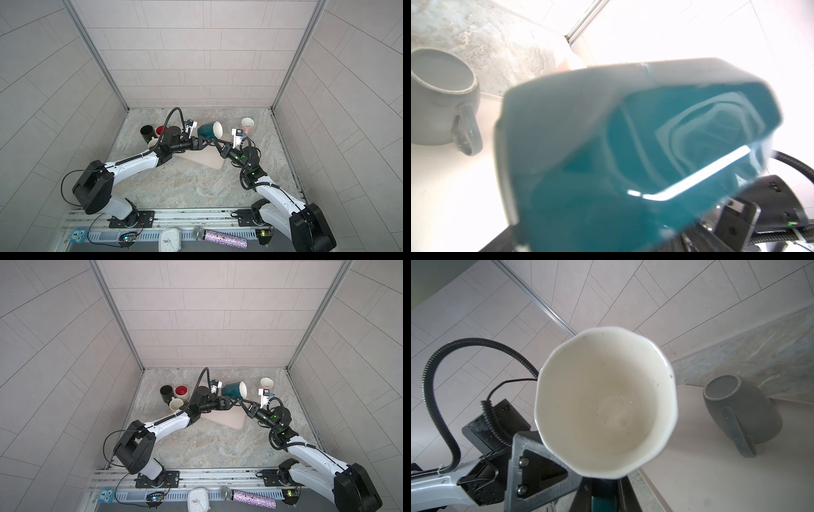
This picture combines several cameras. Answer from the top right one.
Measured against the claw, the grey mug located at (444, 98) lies left.
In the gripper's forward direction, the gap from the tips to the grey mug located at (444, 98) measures 86 mm.
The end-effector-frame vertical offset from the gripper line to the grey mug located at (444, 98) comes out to 54 mm up.
